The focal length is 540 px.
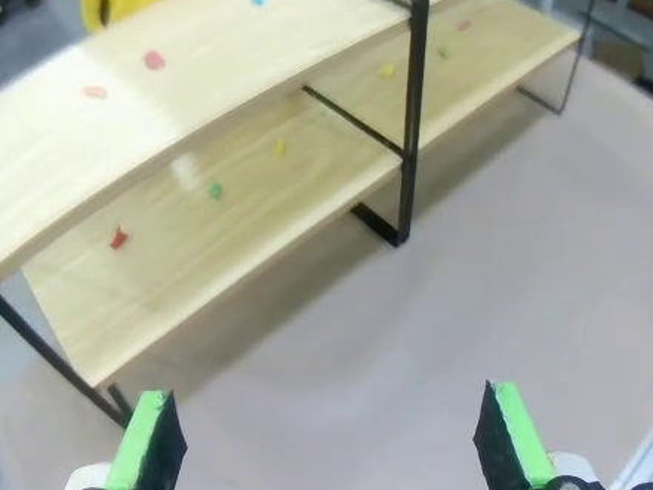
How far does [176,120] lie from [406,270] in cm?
40.3

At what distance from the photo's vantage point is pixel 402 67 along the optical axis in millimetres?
682

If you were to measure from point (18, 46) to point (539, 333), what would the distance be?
3.320 m

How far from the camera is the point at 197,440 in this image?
1.863 feet

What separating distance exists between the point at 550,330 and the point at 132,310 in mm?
483

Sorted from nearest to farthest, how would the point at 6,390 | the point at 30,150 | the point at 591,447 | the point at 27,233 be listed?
the point at 27,233
the point at 30,150
the point at 591,447
the point at 6,390

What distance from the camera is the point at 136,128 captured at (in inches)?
14.36

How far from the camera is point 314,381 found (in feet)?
1.982

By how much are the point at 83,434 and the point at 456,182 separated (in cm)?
61.2

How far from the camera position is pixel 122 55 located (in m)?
0.424

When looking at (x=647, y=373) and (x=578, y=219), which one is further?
(x=578, y=219)

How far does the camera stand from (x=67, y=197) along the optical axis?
1.086 ft

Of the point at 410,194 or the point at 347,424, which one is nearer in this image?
the point at 347,424

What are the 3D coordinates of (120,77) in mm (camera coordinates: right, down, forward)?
(-168, -137, 403)

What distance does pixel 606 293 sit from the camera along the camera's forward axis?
647 millimetres

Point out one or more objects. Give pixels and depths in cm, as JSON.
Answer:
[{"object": "shelves", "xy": [230, 61], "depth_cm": 40.3}]

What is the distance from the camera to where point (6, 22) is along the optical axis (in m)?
3.006

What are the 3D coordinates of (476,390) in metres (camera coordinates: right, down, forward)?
(0.172, 0.166, 0.586)
